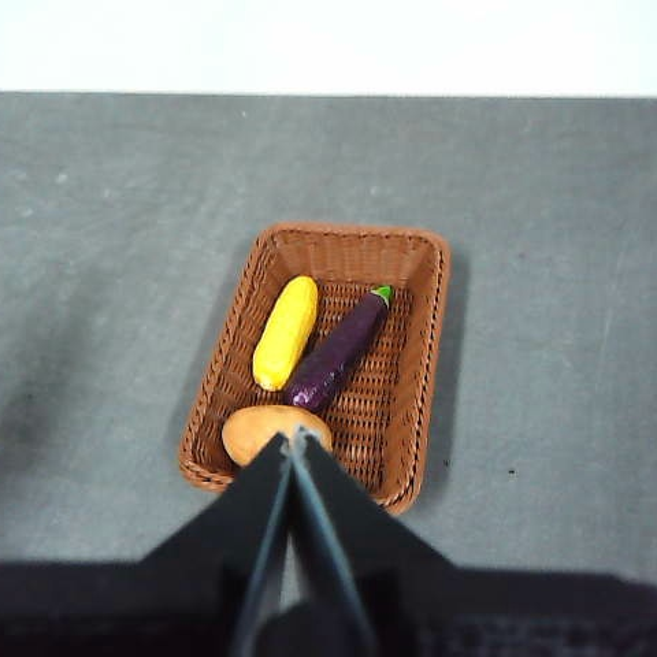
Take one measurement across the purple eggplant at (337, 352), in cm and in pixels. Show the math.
True span: about 3.5 cm
Opposite edges: (323, 341), (355, 365)
Span in the image = sqrt((355 - 323)^2 + (365 - 341)^2) = 40 px
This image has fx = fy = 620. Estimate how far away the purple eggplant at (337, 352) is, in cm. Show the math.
Depth = focal length * true span / span in the image = 620 * 3.5 / 40 = 54.2 cm
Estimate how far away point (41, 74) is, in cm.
92.6
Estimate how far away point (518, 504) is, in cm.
49.6
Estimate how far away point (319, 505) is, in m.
0.095
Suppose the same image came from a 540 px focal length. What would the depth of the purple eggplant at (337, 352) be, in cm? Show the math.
Depth = focal length * true span / span in the image = 540 * 3.5 / 40 = 47.2 cm
